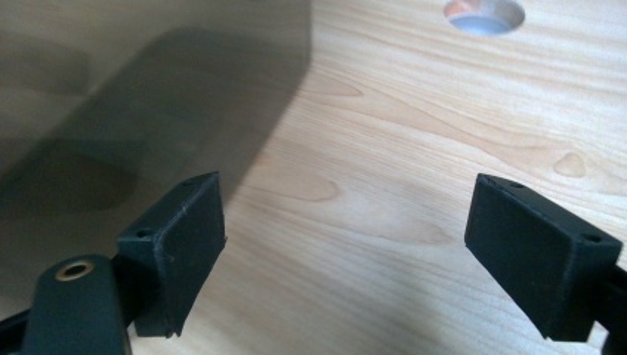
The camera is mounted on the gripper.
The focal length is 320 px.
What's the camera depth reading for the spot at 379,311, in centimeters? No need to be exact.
around 12 centimetres
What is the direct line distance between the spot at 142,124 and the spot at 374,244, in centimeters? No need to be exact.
around 15 centimetres
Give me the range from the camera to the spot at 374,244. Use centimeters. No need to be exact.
around 13 centimetres
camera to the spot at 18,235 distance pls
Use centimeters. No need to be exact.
around 15 centimetres
